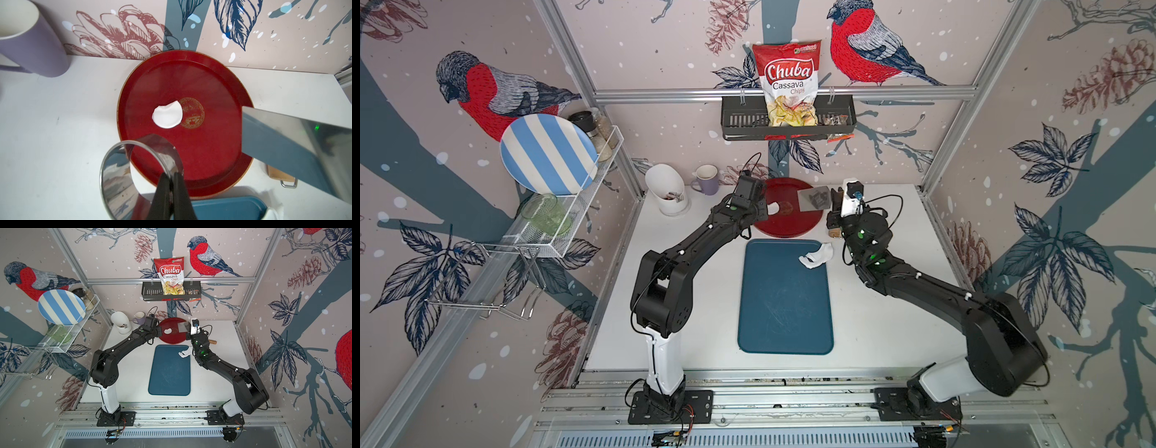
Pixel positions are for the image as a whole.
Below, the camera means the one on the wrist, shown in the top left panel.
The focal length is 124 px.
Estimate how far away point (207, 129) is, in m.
0.28
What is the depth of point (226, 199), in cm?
22.7
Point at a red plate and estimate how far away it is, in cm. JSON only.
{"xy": [190, 80], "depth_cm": 31.8}
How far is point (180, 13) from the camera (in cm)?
24.8
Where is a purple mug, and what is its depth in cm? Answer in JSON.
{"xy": [34, 47], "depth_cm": 19.3}
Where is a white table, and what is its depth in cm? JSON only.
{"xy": [56, 133], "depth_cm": 22.6}
